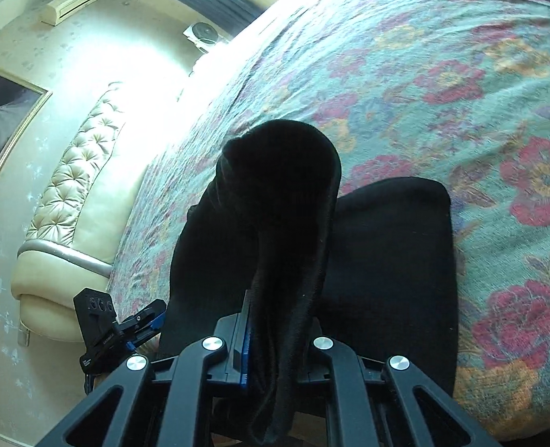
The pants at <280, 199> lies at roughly 11 centimeters from the camera.
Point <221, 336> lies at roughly 8 centimeters from the camera.
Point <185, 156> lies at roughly 73 centimeters from the camera.
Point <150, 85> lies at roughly 146 centimeters from the camera.
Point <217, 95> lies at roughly 76 centimeters from the camera.
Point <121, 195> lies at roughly 114 centimeters from the camera.
